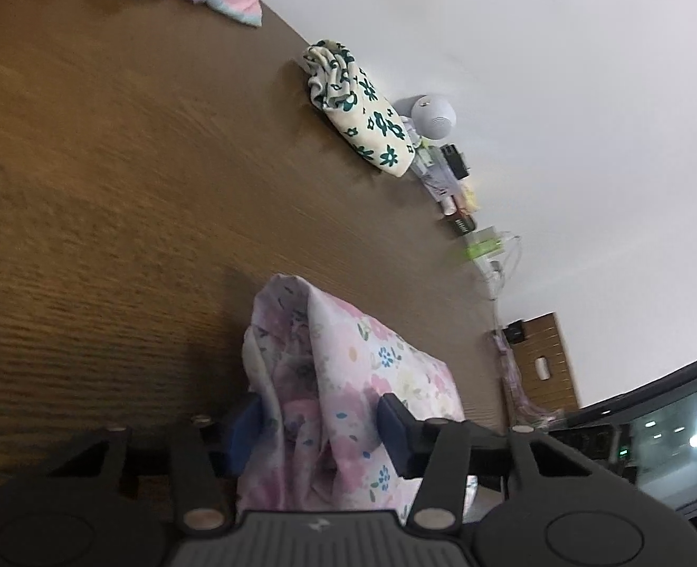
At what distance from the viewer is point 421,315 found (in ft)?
1.39

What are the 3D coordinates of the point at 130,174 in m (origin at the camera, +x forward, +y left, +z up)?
(0.151, 0.096, 0.051)

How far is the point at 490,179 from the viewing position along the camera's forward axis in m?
0.93

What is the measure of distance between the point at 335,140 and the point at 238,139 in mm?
191

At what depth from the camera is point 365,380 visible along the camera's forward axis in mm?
151

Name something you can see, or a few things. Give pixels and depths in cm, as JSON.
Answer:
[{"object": "folded pink floral garment", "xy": [342, 394], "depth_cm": 13.8}, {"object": "brown wooden table", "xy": [56, 192], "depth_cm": 11.5}, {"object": "white round gadget", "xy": [435, 114], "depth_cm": 64.4}]

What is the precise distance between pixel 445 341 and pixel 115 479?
446 mm

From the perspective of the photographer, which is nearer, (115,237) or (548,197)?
(115,237)

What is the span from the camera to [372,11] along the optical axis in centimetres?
49.9

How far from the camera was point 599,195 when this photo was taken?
3.447 ft

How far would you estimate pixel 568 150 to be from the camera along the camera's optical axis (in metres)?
0.86

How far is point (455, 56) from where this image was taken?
597 millimetres

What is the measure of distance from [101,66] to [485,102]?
28.81 inches

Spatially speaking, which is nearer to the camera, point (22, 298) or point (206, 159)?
point (22, 298)

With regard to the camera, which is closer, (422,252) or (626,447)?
(626,447)

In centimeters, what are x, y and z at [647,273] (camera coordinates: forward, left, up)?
(133.3, -130.1, 7.2)

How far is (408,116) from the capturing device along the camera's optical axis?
716 millimetres
